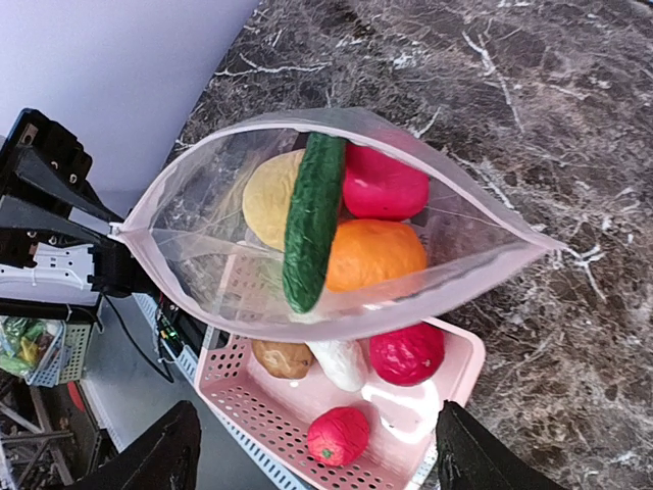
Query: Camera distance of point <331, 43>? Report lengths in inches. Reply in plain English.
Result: The depth is 19.2 in.
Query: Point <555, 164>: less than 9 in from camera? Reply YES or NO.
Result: NO.
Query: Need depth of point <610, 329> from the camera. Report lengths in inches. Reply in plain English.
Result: Its depth is about 9.9 in.
